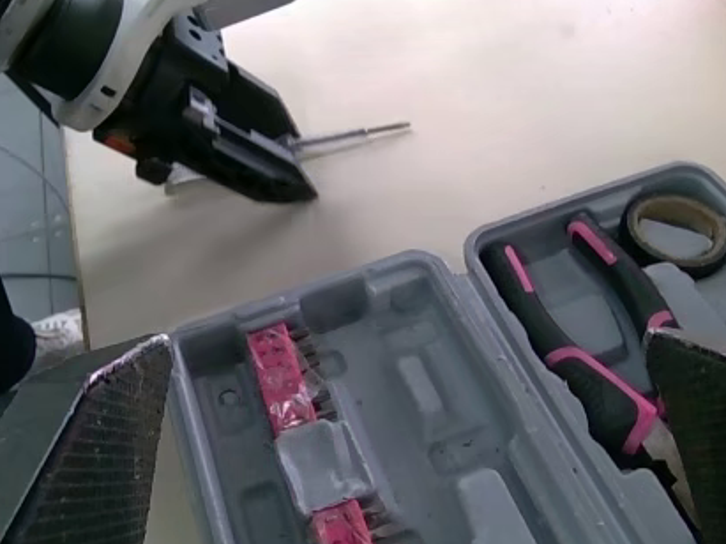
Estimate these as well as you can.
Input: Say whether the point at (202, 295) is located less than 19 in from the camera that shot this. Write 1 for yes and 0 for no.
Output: 1
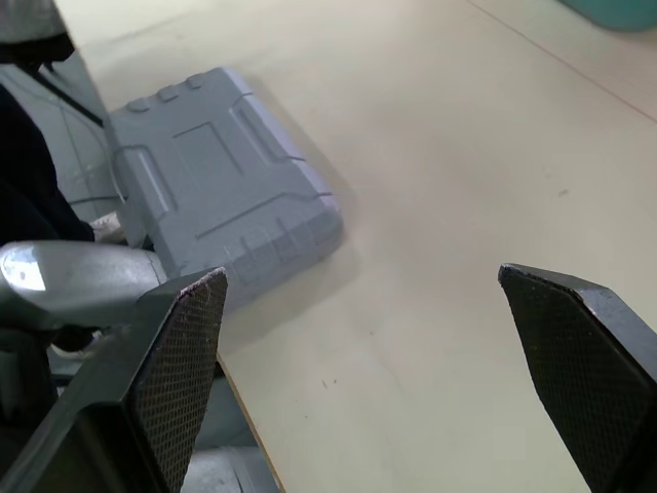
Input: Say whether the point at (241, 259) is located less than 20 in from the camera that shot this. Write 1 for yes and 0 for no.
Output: 1
